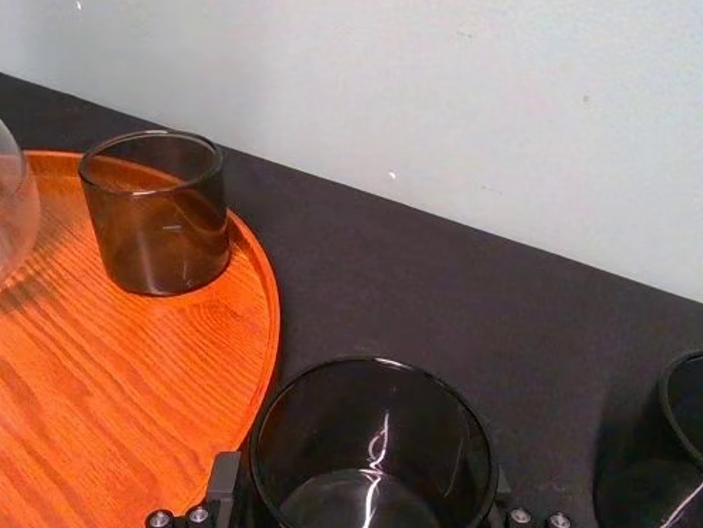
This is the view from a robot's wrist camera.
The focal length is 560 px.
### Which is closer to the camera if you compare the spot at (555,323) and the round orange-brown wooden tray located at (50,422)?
the round orange-brown wooden tray located at (50,422)

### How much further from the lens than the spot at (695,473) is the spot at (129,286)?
125 millimetres

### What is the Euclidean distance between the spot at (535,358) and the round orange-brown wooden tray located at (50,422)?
212 millimetres

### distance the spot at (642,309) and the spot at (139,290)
262 millimetres

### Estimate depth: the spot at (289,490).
182 millimetres

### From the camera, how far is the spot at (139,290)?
277 millimetres

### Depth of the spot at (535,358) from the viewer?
262 millimetres

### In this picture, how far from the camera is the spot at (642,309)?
297 millimetres

